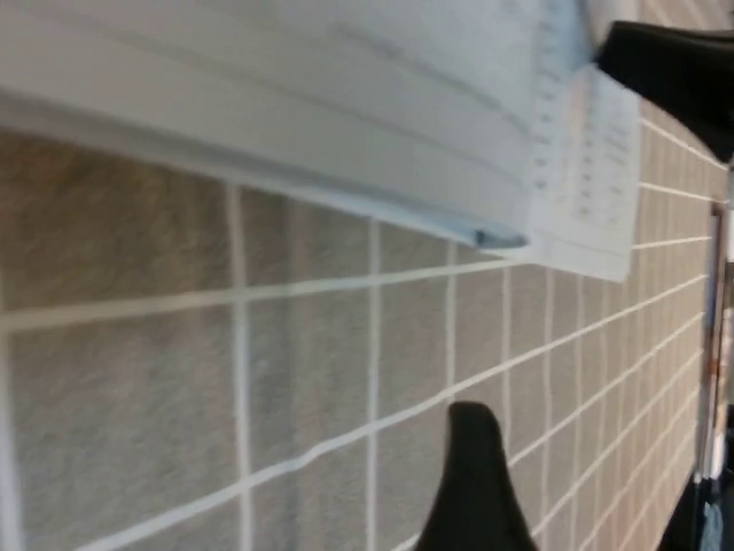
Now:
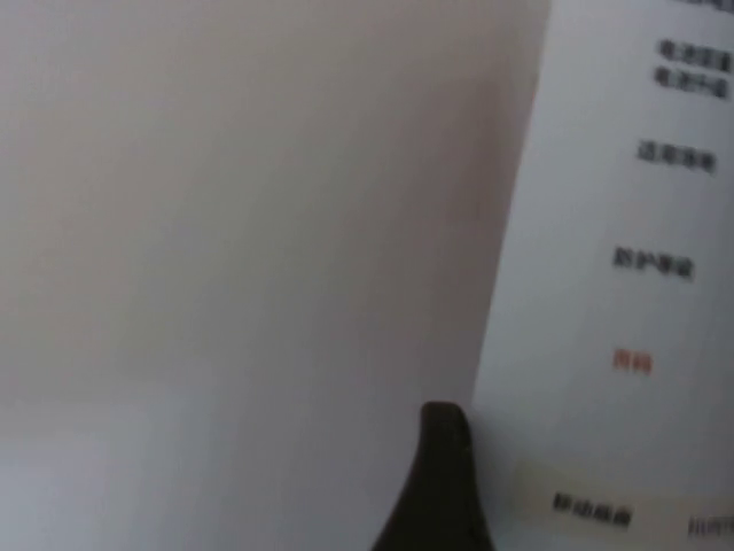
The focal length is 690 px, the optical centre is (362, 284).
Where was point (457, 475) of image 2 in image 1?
on the gripper
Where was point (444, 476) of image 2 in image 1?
on the gripper
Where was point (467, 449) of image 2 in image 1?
on the gripper
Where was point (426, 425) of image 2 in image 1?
on the gripper
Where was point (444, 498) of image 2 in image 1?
on the gripper
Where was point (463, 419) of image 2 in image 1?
on the gripper
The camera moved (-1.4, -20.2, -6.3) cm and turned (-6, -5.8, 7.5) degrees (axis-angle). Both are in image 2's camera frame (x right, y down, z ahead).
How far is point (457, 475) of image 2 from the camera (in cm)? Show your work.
Match in image 1: it moves with the camera, so can't triangulate
Depth by eye ≈ 8.8 cm
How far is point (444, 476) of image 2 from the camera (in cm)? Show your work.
Match in image 1: it moves with the camera, so can't triangulate
Depth by eye ≈ 8.7 cm
